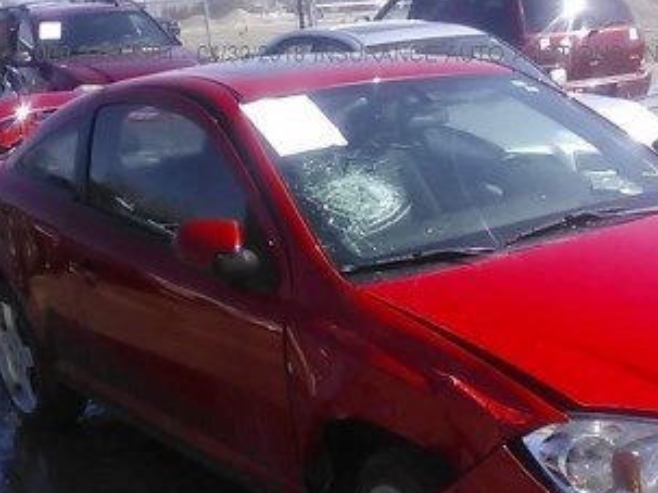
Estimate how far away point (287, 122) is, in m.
4.035
